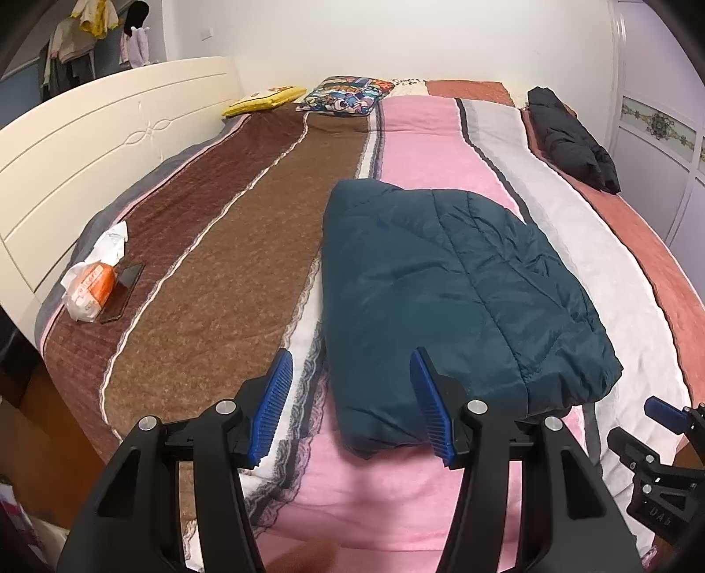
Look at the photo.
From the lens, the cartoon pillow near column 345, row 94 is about 1006mm away.
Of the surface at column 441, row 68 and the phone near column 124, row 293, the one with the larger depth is the surface at column 441, row 68.
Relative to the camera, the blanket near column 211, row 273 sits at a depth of 420mm.
